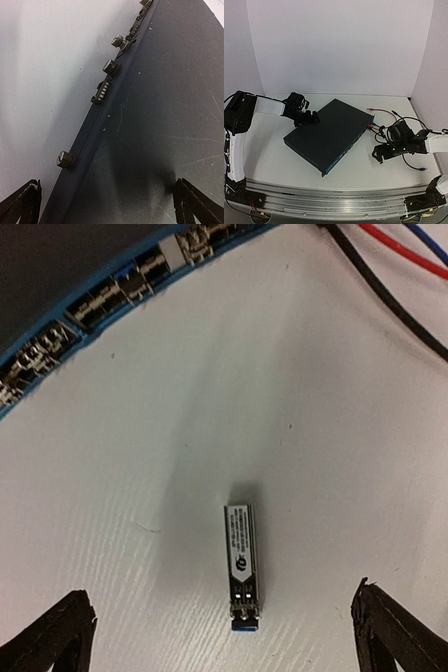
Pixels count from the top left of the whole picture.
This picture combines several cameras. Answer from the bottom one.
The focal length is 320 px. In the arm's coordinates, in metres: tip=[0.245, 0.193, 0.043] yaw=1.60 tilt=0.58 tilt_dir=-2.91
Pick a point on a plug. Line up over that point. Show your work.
Plug: pixel (243, 565)
Spot straight below the gripper: (235, 573)
Gap right in the image: about 0.004 m
Gap up in the image: about 0.004 m
Image right, in the arm's axes = (cos(yaw), sin(yaw)) = (cos(1.60), sin(1.60)) = (-0.029, 1.000)
Image up, in the arm's axes = (-sin(yaw), cos(yaw)) = (-1.000, -0.029)
Move = gap right * image right + gap up * image up = 0.004 * (-0.029, 1.000) + 0.004 * (-1.000, -0.029) = (-0.004, 0.004) m
Target = tip + move = (0.245, 0.193) + (-0.004, 0.004) = (0.241, 0.197) m
Length of the move = sqrt((-0.004)^2 + 0.004^2) = 0.006 m
Lined up before the move (within 0.02 m)? 0.006 < 0.02, so yes
